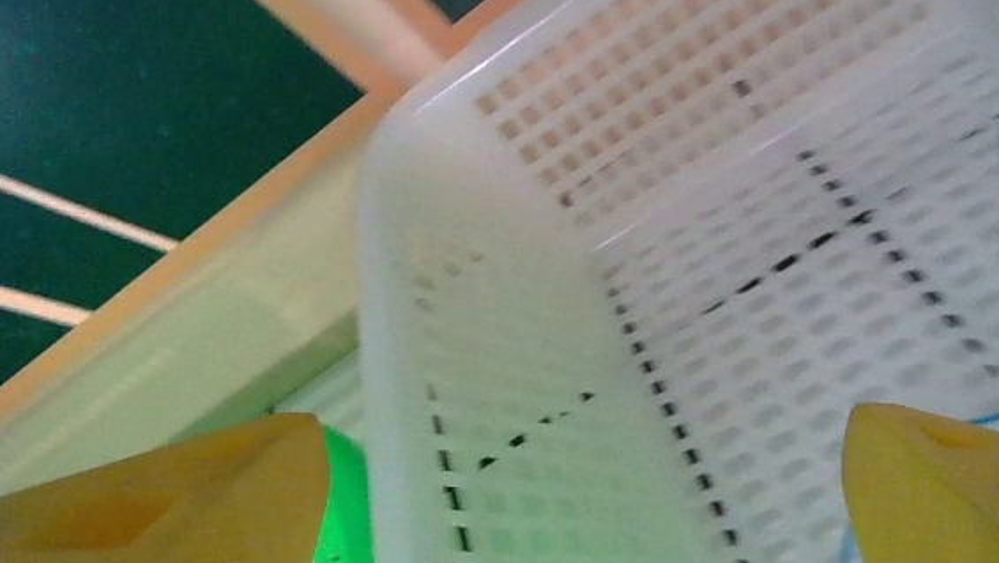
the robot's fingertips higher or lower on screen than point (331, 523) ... higher
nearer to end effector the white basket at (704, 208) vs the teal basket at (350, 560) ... the teal basket
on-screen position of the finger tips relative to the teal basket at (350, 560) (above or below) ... above
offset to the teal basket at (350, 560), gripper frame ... left by 0.060 m, then down by 0.100 m, then forward by 0.053 m
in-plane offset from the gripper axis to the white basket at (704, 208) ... right by 0.054 m, then down by 0.062 m
